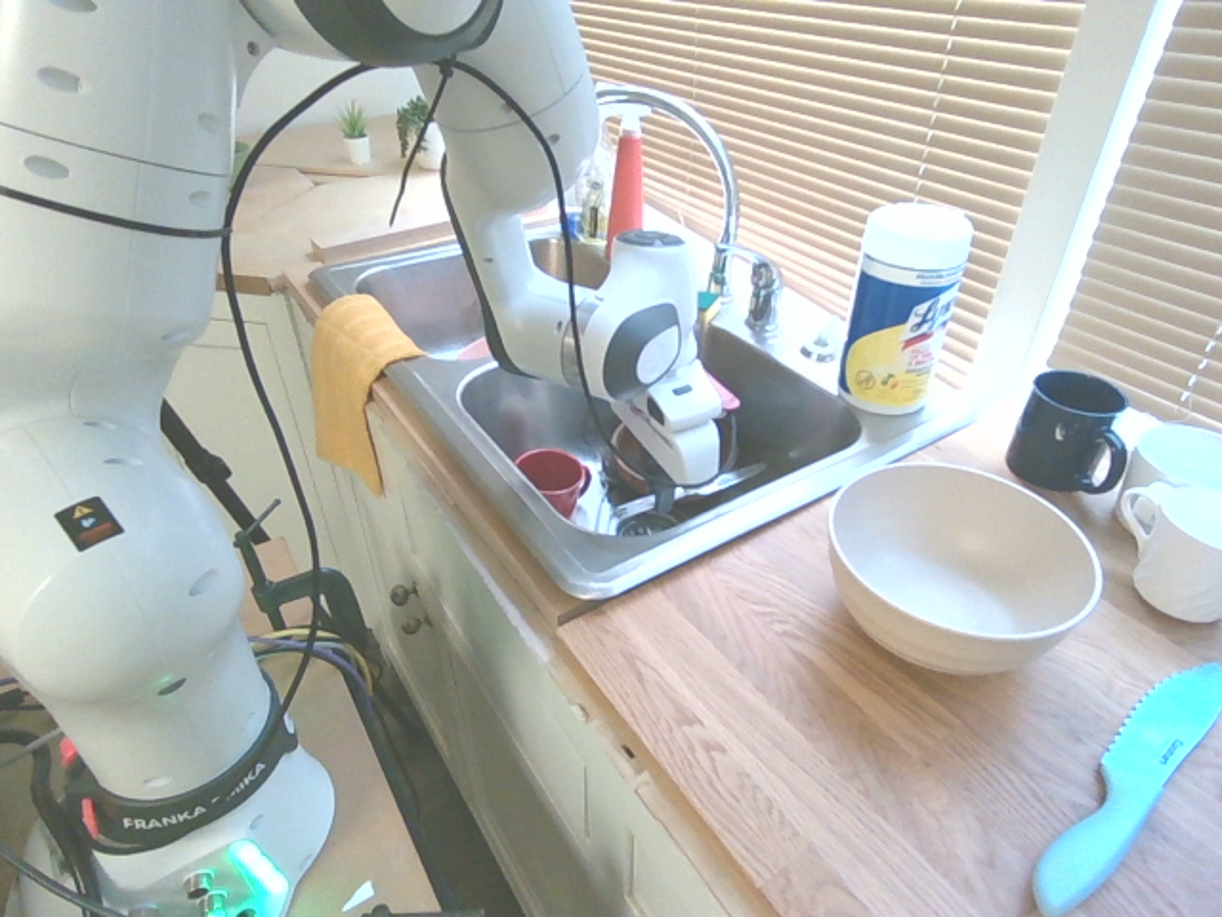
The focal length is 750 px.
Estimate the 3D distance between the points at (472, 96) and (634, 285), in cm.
25.3
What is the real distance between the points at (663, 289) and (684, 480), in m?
0.199
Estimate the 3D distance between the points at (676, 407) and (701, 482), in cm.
8.7
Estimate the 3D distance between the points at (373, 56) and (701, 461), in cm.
50.4
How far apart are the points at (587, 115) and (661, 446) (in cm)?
38.7
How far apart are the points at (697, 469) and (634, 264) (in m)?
0.217
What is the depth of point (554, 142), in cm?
48.7
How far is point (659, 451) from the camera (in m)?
0.823
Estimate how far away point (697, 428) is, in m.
0.763
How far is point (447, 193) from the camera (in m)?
0.588
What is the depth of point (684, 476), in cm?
77.2
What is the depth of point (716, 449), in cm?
77.1
